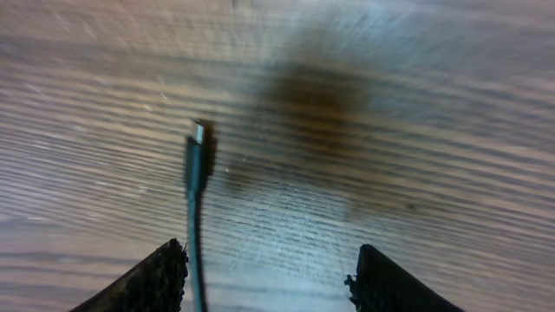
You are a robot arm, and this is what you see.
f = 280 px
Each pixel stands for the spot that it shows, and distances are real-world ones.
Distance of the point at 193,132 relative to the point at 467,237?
Going straight from the point at 467,237 to the point at 193,132 covers 4.7 inches.
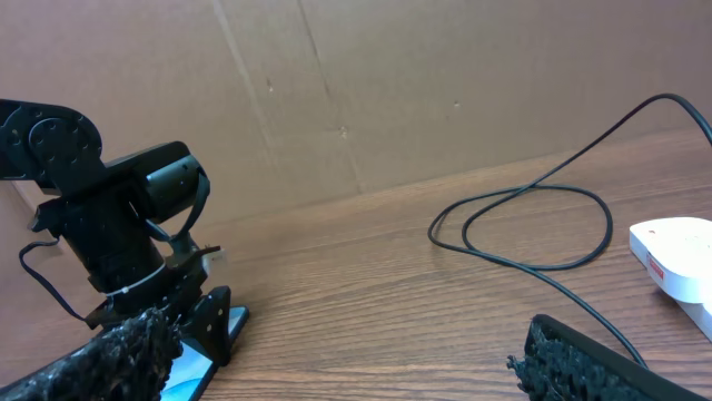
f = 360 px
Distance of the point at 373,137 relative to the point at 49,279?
Going straight from the point at 49,279 to the point at 373,137 covers 30.4 inches.
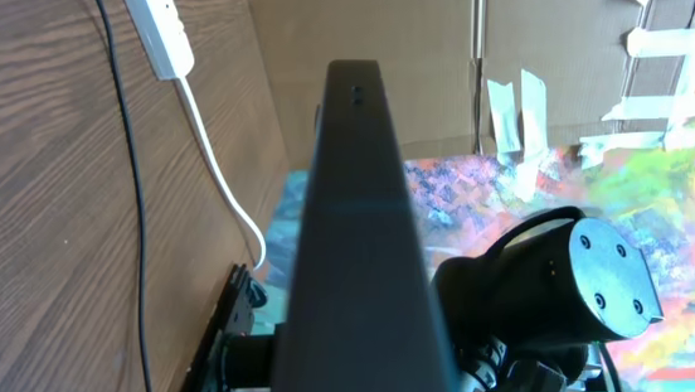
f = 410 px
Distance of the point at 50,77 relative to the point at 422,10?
Going straight from the point at 422,10 to the point at 50,77 covers 25.5 inches.
